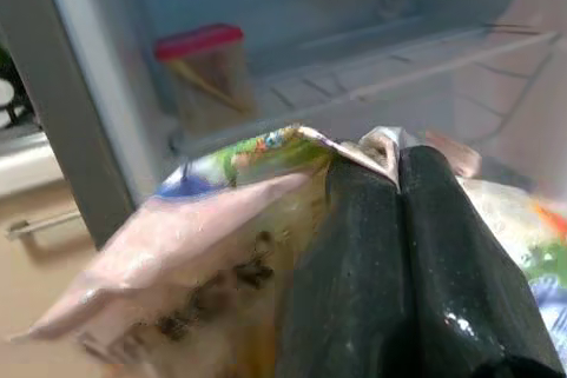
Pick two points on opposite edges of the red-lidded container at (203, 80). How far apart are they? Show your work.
Real span ≈ 5.7 cm
Edge pixels: (173, 90), (246, 67)
Span in the image = √((246 − 173)² + (90 − 67)²) = 77 px
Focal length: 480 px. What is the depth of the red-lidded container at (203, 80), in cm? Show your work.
Distance from the camera = focal length × real span ÷ span in the image = 480 × 5.7 ÷ 77 = 35.5 cm
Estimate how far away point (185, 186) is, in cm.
9.5
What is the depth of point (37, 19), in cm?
20.9
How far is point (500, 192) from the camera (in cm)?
10.6
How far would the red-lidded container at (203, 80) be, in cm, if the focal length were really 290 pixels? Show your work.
Distance from the camera = focal length × real span ÷ span in the image = 290 × 5.7 ÷ 77 = 21.5 cm
